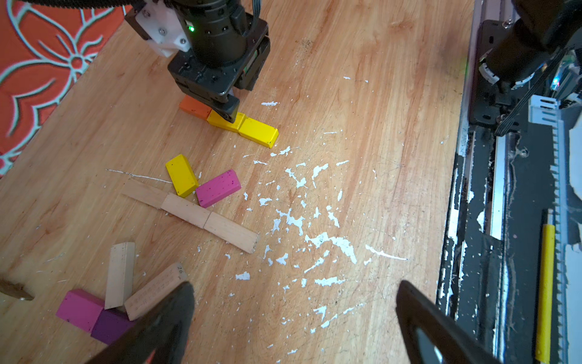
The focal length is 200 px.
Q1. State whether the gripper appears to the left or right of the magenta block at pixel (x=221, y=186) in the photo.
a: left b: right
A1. b: right

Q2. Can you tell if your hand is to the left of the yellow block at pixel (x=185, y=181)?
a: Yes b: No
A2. b: No

